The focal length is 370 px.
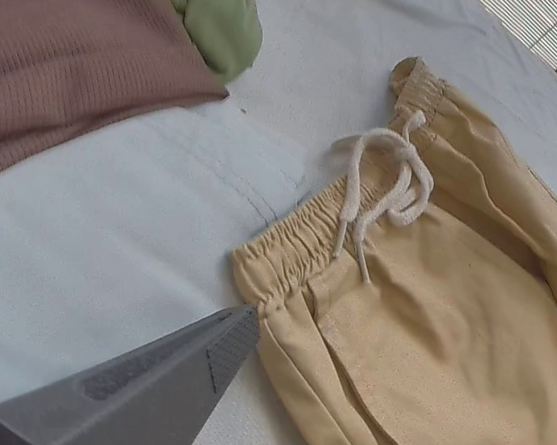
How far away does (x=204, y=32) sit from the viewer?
0.659 feet

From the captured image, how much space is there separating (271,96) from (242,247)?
125 millimetres

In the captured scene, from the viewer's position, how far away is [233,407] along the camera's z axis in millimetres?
152

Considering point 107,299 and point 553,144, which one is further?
point 553,144

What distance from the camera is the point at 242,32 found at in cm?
21.0

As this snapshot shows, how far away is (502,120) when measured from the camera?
400 mm

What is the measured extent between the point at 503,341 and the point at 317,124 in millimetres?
185

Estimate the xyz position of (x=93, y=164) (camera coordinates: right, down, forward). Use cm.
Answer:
(-6.7, -1.7, 13.3)

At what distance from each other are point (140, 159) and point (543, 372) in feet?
0.794

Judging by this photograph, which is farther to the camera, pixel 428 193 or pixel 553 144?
pixel 553 144

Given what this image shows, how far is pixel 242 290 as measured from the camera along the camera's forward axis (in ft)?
0.512

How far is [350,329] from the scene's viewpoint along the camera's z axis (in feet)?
0.582

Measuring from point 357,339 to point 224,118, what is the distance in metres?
0.126

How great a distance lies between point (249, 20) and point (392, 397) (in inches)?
8.83

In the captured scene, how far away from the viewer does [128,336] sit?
130mm

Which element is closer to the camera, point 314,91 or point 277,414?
point 277,414

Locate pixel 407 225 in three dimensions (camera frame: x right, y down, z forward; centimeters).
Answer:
(7.5, 0.4, 21.2)

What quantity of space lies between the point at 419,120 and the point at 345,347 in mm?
146

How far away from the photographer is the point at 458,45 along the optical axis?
0.468 meters

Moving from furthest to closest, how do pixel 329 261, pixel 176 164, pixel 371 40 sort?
pixel 371 40 → pixel 329 261 → pixel 176 164

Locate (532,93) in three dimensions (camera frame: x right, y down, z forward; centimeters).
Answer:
(48.9, -24.1, 57.1)

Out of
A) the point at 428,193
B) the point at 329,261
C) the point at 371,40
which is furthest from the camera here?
the point at 371,40

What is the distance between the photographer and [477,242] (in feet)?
0.712
